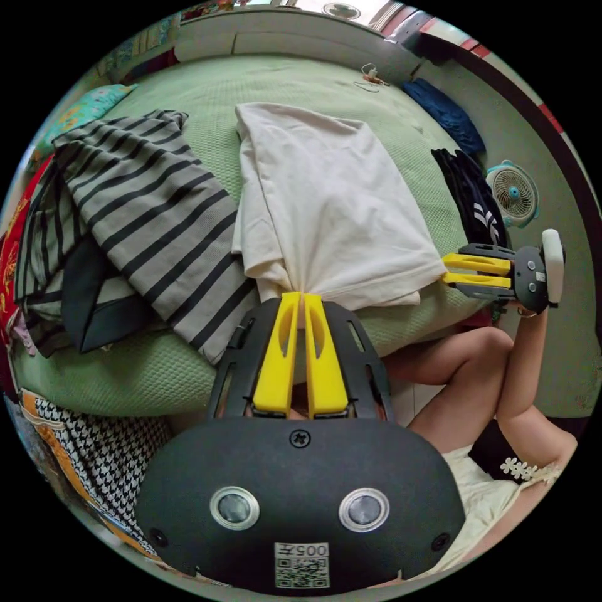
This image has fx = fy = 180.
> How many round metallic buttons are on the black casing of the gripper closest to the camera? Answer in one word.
Two
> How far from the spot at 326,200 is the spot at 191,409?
Roughly 0.321 metres
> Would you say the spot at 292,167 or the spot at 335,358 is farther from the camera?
The spot at 292,167
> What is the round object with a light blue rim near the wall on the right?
It is an electric fan.
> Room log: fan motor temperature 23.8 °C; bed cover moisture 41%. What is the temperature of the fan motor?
The fan motor temperature is 23.8 °C.
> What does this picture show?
A fisheye view shows two black and yellow grippers holding a white cloth on a green-covered bed, with a striped garment beside it and a person sitting nearby.
